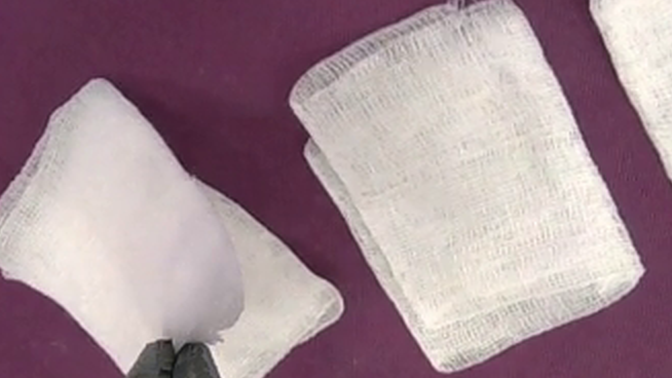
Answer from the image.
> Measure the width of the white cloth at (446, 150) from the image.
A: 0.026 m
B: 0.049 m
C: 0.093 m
B
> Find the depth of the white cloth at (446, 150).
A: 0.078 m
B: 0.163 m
B
